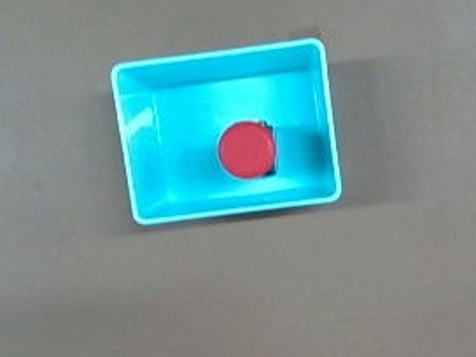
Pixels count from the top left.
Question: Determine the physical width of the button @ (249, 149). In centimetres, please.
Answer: 3.8cm.

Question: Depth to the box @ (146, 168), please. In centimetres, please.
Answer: 49.1cm.

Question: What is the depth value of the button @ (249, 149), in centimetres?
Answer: 45.2cm.

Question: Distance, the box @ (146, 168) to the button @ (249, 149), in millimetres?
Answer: 88mm.

